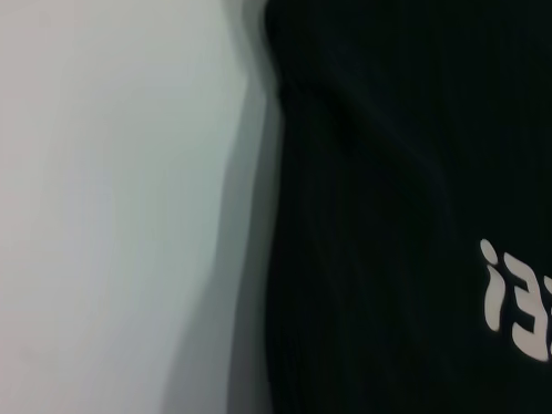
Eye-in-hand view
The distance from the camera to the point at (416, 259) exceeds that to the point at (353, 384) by 2.3 inches.
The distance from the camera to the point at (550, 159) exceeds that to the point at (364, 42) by 5.1 inches.
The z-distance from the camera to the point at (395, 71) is 13.0 inches.
